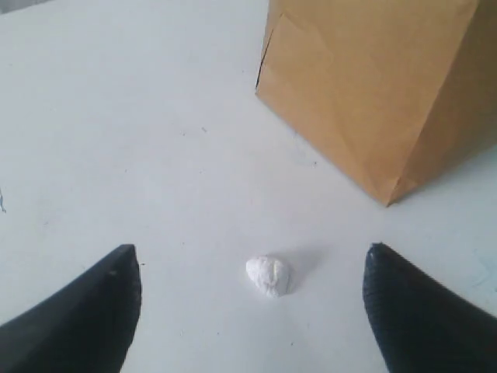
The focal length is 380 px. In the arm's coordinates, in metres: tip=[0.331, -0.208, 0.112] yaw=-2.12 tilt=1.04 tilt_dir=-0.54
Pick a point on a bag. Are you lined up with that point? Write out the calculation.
Bag: pixel (385, 83)
Where the gripper would land, going straight down: (252, 357)
Gap right in the image ≈ 0.071 m
Gap up in the image ≈ 0.112 m
Image right, in the arm's axes = (cos(yaw), sin(yaw)) = (cos(-2.12), sin(-2.12)) = (-0.522, -0.853)
Image up, in the arm's axes = (-sin(yaw), cos(yaw)) = (0.853, -0.522)
Move = gap right * image right + gap up * image up = 0.071 * (-0.522, -0.853) + 0.112 * (0.853, -0.522) = (0.058, -0.119) m
Target = tip + move = (0.331, -0.208) + (0.058, -0.119) = (0.389, -0.327) m
Distance to move = sqrt(0.058^2 + (-0.119)^2) = 0.132 m
Lined up (within 0.02 m)? 0.132 >= 0.02, so no
